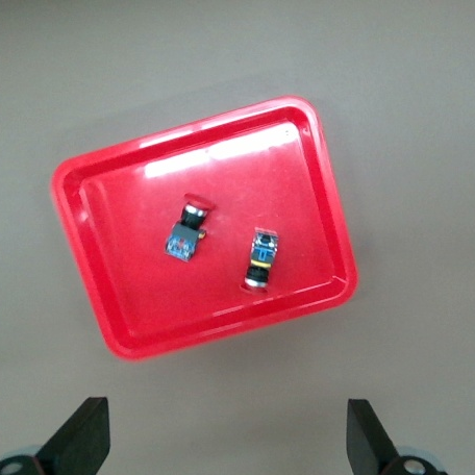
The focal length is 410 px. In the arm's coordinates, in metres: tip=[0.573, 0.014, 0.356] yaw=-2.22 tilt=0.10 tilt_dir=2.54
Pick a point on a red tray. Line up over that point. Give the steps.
Red tray: at (255, 160)
Going straight down, the gripper lands at: (245, 251)
Error right in the picture ~ 0.014 m
Error up in the picture ~ 0.114 m
Picture right, in the arm's axes = (cos(yaw), sin(yaw)) = (cos(-2.22), sin(-2.22)) = (-0.605, -0.797)
Picture up, in the arm's axes = (-sin(yaw), cos(yaw)) = (0.797, -0.605)
Move = error right * picture right + error up * picture up = 0.014 * (-0.605, -0.797) + 0.114 * (0.797, -0.605) = (0.082, -0.080) m
Target = tip + move = (0.573, 0.014) + (0.082, -0.080) = (0.655, -0.066) m
Length of the move = sqrt(0.082**2 + (-0.080)**2) = 0.115 m
Lined up before the move (within 0.02 m)? 0.115 >= 0.02, so no
